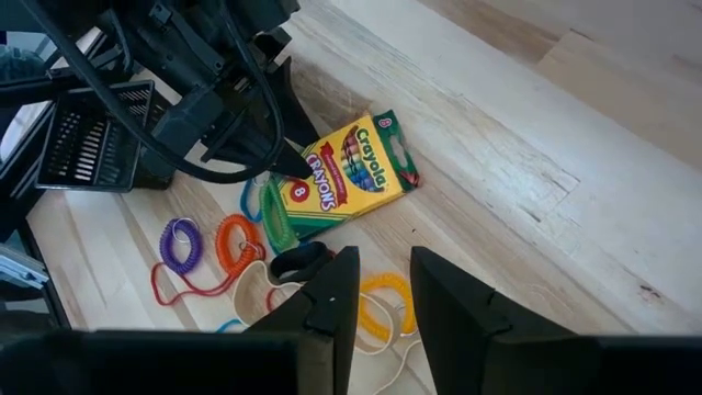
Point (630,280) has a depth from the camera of 217mm.
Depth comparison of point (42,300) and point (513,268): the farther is point (42,300).
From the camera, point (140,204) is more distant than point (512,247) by 146mm.
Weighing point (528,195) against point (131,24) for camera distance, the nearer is point (131,24).
